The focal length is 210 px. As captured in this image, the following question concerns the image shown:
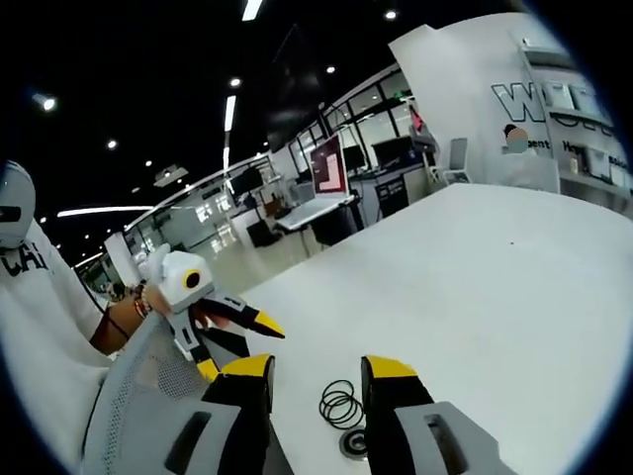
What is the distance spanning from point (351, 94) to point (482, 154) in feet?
9.107

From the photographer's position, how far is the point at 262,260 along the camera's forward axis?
10.219 ft

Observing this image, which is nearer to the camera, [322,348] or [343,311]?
[322,348]

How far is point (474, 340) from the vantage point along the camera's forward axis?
8.30 inches

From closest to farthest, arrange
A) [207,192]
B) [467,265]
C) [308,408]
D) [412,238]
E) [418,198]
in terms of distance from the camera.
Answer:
[308,408], [467,265], [412,238], [418,198], [207,192]

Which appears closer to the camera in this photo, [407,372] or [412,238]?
[407,372]

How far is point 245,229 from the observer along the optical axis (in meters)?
3.721

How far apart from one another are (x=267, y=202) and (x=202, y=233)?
185.3 cm

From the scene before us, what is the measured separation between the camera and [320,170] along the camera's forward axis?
861mm

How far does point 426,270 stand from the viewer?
397mm

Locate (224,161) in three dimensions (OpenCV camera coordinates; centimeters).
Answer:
(-230.4, -225.1, 441.0)

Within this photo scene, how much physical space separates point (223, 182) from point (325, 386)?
16.713ft

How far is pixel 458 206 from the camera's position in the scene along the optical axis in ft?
2.089

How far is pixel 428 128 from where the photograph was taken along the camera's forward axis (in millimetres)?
1839

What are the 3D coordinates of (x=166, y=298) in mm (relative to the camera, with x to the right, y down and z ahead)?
(-191, 56, 210)

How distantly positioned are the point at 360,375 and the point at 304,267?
0.405 metres

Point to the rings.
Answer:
(341, 406)

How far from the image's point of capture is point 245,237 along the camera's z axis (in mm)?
3754
